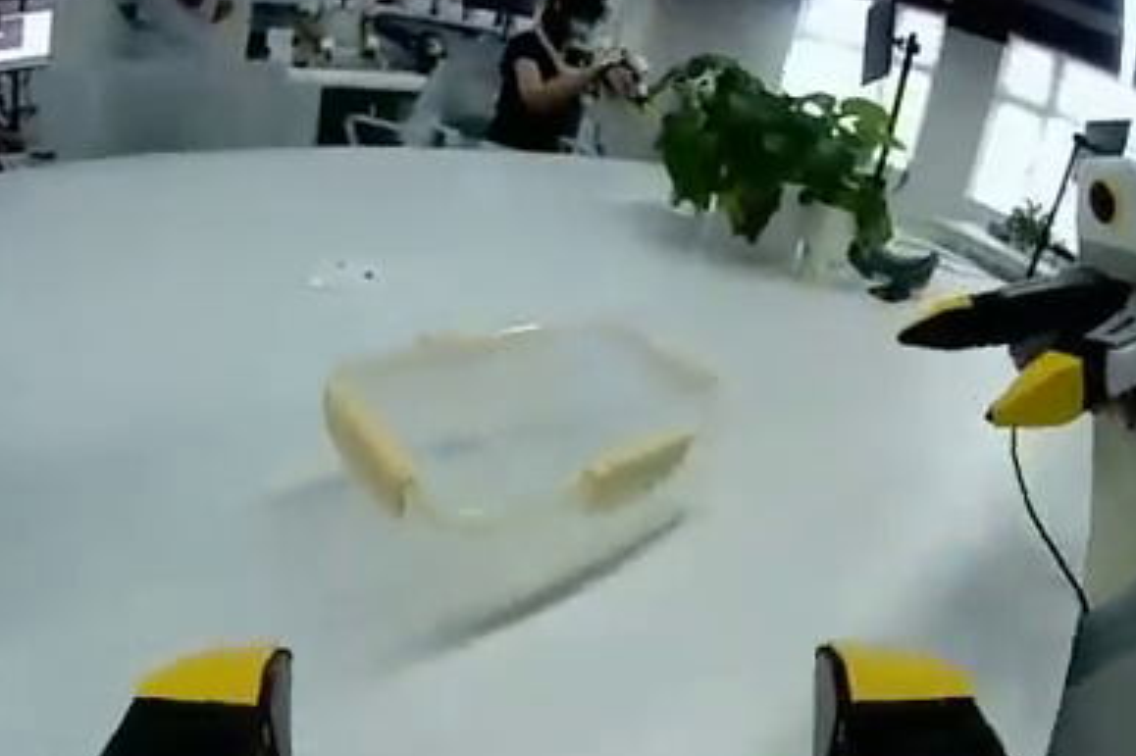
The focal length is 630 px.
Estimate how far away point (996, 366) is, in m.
0.707
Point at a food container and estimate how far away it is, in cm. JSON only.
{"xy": [525, 454], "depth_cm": 34.3}
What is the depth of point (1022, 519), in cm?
38.4
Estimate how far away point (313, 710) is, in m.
0.177
